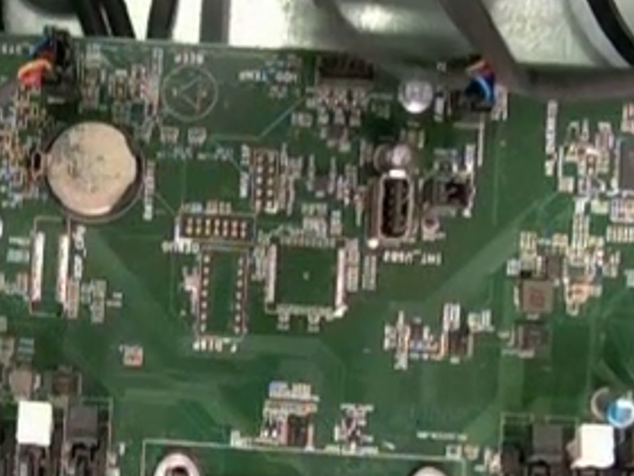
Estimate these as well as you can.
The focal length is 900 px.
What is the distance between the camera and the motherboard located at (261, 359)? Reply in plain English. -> The motherboard located at (261, 359) is at a depth of 8 inches.
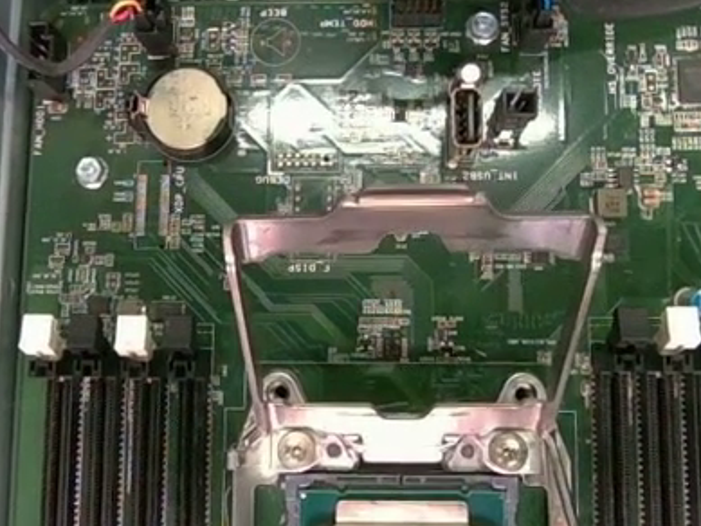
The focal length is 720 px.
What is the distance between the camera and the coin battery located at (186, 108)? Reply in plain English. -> The coin battery located at (186, 108) is at a depth of 7 inches.
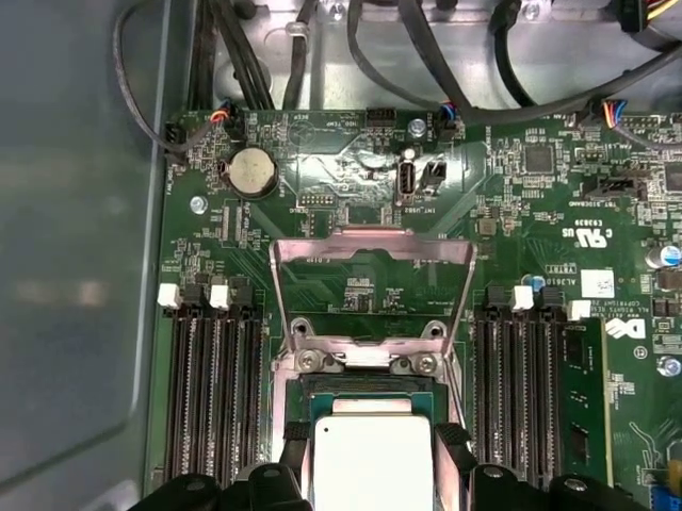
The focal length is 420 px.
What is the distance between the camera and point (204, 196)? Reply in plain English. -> Point (204, 196) is at a depth of 7 inches.
